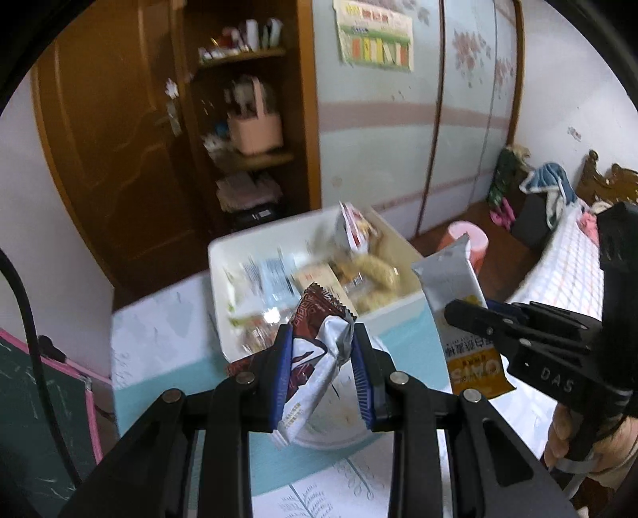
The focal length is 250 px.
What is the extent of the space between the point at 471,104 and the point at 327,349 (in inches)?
68.24

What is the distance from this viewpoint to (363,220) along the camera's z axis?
0.42 meters

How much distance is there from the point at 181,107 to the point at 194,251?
923 mm

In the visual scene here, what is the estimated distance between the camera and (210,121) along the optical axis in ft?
3.40

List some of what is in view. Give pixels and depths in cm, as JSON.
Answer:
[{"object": "brown-and-silver packet", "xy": [319, 358], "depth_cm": 10.6}]

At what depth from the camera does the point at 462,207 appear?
1.74m

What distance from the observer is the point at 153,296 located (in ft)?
1.43

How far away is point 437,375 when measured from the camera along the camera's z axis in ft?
1.00

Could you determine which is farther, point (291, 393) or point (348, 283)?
point (348, 283)

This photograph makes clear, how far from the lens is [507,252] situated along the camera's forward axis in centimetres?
145.1

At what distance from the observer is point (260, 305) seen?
35.1cm

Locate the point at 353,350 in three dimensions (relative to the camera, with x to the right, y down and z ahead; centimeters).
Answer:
(1.7, 3.7, 10.8)

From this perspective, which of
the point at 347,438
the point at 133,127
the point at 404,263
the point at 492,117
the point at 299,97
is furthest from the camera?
the point at 492,117

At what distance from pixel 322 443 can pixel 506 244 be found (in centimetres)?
202.1

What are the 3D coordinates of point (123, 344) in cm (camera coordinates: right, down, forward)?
(-37.7, 14.6, 34.8)

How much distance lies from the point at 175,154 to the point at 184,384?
123.2cm

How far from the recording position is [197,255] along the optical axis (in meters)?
1.52

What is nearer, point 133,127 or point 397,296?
point 397,296
